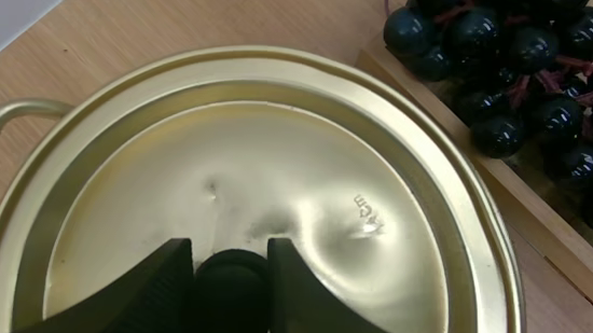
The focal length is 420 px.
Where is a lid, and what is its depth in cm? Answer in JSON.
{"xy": [235, 147], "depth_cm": 14.4}
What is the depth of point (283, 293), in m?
0.086
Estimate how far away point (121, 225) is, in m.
0.142
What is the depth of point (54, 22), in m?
0.243
